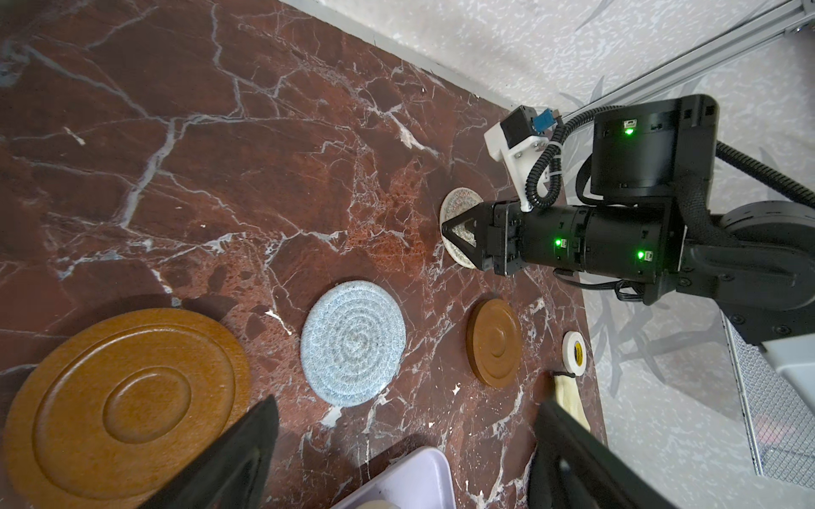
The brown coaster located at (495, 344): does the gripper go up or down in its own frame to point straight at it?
down
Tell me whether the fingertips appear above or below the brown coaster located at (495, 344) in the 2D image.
below
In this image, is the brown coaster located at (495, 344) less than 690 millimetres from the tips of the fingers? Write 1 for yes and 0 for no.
1
